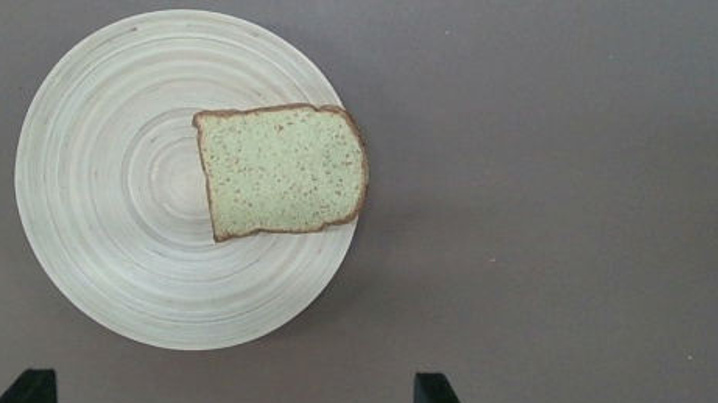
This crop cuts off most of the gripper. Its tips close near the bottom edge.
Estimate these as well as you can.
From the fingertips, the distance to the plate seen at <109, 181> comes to 41.1 centimeters.
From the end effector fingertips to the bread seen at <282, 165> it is 34.9 centimeters.
